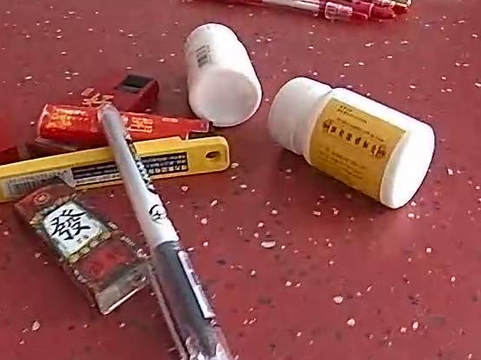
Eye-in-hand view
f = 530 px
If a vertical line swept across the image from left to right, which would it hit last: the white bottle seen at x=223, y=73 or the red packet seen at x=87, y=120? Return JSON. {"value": "the white bottle"}
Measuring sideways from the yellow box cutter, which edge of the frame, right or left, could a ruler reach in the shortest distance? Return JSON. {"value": "left"}
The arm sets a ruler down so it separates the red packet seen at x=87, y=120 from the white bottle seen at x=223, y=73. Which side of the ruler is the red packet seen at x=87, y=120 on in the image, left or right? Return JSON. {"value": "left"}
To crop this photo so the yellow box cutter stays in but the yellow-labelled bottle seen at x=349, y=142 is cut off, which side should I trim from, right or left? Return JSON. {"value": "right"}
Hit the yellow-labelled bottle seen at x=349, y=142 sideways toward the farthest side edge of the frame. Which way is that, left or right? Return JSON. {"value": "left"}
